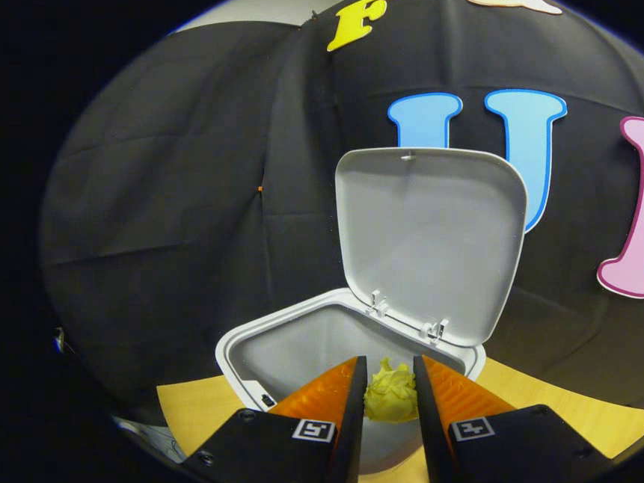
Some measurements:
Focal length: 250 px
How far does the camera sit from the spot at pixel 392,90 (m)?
0.487 metres

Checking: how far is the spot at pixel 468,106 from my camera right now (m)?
0.341 metres

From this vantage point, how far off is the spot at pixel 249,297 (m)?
0.713 metres

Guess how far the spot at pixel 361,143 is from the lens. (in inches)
25.5 inches

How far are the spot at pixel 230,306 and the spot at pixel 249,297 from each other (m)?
0.073 metres

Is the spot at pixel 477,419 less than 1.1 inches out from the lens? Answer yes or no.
no

